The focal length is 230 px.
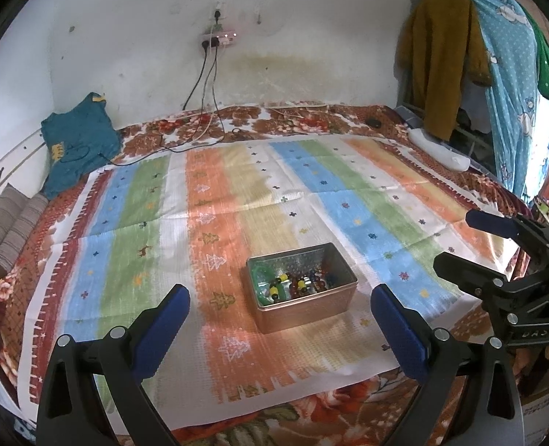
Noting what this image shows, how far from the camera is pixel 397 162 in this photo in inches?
31.50

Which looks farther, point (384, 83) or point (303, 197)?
point (384, 83)

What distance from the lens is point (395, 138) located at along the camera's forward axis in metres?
1.027

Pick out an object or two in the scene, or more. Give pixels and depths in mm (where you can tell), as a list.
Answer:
- floral brown-and-white bedsheet [298,119]: 1021 mm
- crumpled teal garment [79,144]
- mustard-yellow garment [440,64]: 714 mm
- rectangular copper-coloured metal tin [305,309]: 279 mm
- light blue patterned cloth [510,93]
- wall socket strip [223,40]: 765 mm

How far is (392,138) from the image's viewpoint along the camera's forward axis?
40.47 inches

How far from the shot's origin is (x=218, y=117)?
0.986 metres

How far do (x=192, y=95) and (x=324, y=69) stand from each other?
2.402 ft

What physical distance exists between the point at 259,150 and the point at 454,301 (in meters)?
0.736

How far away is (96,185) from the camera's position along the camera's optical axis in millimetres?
582

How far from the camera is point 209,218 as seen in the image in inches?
19.02

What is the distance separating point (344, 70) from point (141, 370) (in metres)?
1.447

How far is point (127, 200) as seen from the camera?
52.5cm

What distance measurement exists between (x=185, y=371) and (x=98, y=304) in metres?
0.207

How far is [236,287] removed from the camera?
35.2 cm

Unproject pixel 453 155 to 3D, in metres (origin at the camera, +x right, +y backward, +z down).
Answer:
(0.861, -0.796, -0.332)

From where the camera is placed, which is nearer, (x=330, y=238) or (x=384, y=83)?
(x=330, y=238)

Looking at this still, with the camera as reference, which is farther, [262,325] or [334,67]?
[334,67]

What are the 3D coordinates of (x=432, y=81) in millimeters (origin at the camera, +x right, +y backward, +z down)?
(861, -820, -784)
